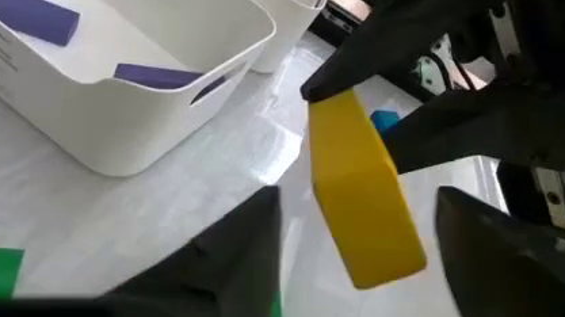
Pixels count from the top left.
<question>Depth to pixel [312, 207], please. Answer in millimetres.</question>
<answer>325mm</answer>
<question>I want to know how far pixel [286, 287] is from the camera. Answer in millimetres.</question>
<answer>272mm</answer>
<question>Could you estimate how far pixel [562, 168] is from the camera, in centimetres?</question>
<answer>14.2cm</answer>
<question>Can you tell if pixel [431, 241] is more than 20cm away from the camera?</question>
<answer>Yes</answer>
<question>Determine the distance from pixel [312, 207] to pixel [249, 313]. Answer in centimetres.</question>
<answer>24.7cm</answer>
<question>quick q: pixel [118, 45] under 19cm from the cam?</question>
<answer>No</answer>
